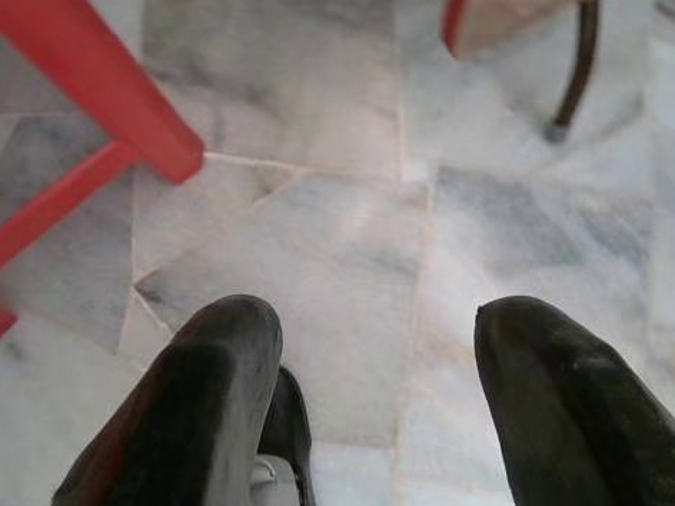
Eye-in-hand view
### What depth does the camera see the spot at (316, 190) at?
713mm

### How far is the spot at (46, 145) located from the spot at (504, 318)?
750mm

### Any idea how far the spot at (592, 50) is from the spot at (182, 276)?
524mm

